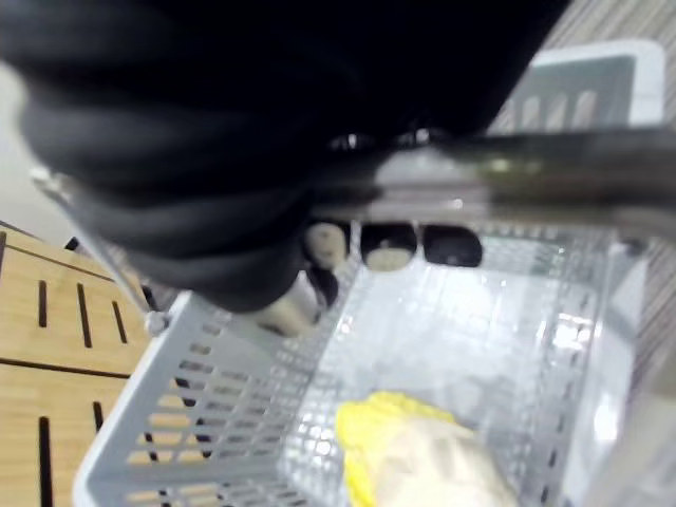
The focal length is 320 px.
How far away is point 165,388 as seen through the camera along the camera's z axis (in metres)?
0.238

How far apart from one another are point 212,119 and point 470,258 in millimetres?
85

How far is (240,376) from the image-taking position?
0.964 ft

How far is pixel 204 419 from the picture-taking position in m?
0.281

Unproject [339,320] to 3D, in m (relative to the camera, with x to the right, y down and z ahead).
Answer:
(0.012, 0.064, 0.374)

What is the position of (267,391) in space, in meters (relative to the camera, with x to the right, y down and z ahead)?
(-0.061, 0.124, 0.317)

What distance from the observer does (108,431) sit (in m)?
0.218

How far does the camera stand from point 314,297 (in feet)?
0.322

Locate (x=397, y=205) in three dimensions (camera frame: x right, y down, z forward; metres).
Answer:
(0.015, -0.013, 0.068)

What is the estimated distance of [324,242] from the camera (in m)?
0.094

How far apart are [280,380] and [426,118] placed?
0.308 metres

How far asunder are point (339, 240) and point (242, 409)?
10.26 inches

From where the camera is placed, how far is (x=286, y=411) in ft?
1.117

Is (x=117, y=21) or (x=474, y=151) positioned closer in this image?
(x=117, y=21)

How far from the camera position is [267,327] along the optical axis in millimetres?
100

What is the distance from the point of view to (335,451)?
12.47 inches

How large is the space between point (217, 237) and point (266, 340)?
0.257m

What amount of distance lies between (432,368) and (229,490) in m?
0.206

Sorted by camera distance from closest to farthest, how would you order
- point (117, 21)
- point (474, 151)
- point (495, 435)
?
point (117, 21)
point (474, 151)
point (495, 435)

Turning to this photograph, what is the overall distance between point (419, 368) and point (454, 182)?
0.284 m

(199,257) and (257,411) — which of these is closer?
(199,257)

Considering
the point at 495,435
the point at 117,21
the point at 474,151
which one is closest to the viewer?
the point at 117,21

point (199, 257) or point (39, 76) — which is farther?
point (199, 257)
